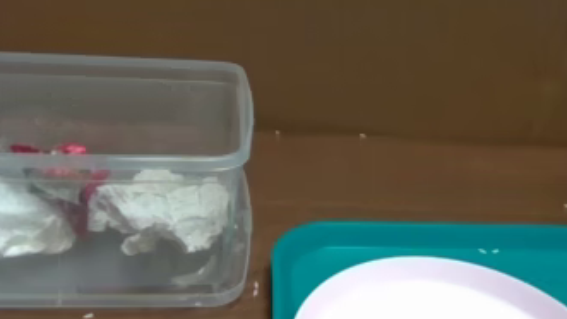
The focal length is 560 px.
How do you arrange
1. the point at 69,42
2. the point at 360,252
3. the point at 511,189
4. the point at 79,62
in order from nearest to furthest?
the point at 360,252 < the point at 79,62 < the point at 511,189 < the point at 69,42

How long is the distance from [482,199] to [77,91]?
0.367 meters

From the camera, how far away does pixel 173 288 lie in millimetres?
352

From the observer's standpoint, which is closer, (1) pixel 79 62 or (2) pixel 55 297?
(2) pixel 55 297

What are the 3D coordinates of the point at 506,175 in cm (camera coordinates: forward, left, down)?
(56.0, -22.8, 1.7)

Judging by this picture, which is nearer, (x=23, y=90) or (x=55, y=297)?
(x=55, y=297)

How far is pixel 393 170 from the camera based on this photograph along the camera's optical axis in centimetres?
55.5

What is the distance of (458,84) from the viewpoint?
0.606 metres

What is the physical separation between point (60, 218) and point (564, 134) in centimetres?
55.6

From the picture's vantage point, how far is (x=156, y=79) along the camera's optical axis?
0.465 metres

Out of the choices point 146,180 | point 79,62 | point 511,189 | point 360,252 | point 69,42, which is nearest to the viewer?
point 146,180

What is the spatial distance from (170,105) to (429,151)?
283 millimetres

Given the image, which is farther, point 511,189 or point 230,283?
point 511,189

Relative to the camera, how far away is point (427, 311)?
34.3 centimetres

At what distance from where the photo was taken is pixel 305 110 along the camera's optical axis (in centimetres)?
61.6

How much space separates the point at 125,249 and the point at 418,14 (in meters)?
0.387

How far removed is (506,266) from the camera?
40.6 centimetres

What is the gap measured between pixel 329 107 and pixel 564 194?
25.6 centimetres

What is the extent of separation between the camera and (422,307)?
0.344m

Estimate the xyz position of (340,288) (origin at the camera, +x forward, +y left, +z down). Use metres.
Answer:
(0.342, -0.036, 0.081)

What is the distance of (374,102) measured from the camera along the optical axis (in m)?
0.613

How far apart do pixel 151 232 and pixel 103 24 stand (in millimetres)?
316

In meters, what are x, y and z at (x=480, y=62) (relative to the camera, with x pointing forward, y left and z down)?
(0.596, -0.211, -0.103)
